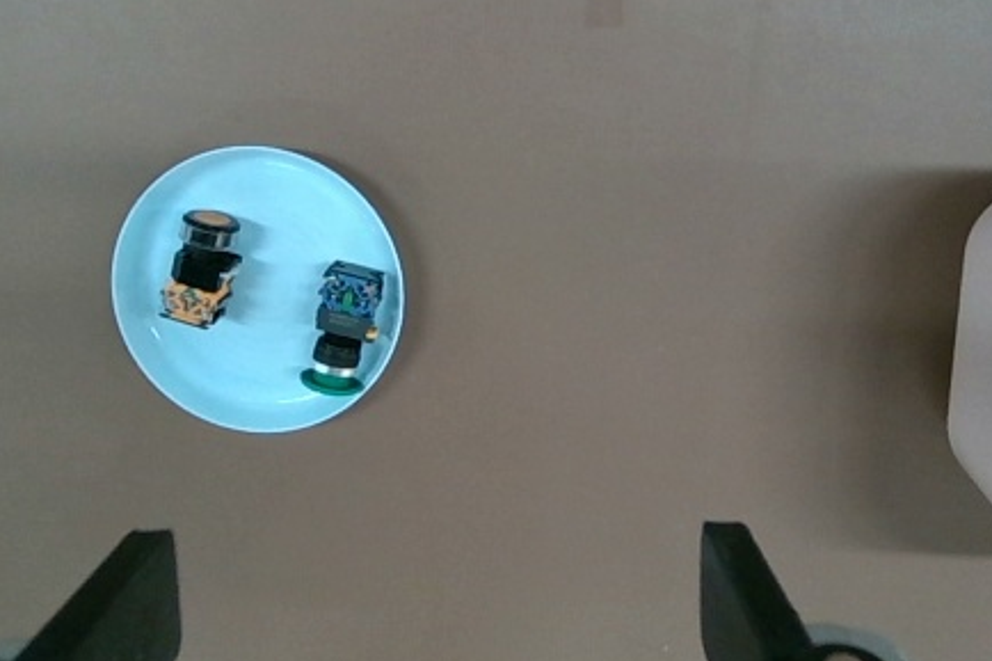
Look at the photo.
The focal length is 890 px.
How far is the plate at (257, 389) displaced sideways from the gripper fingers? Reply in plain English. Roughly 0.150 m left for the plate at (257, 389).
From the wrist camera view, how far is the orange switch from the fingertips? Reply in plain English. It's 0.416 m.
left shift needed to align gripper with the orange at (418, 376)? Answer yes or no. I can't spot any orange.
